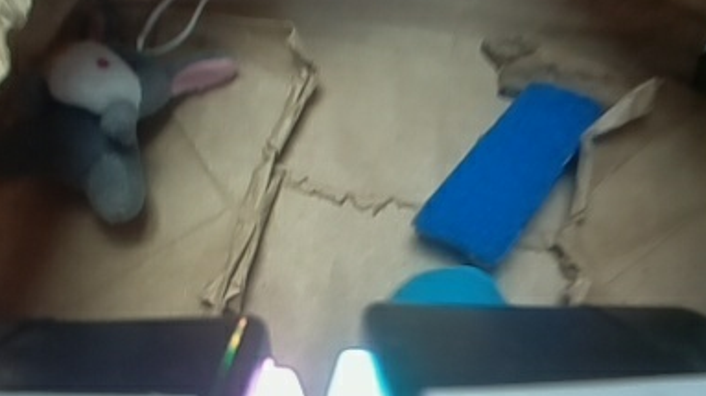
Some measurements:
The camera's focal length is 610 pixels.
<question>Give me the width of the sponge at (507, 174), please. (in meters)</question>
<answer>It measures about 0.027 meters.</answer>
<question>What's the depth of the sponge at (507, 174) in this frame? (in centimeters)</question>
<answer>19.5 centimeters or so.</answer>
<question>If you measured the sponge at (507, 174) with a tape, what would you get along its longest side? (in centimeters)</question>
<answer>I'd say 6.7 centimeters.</answer>
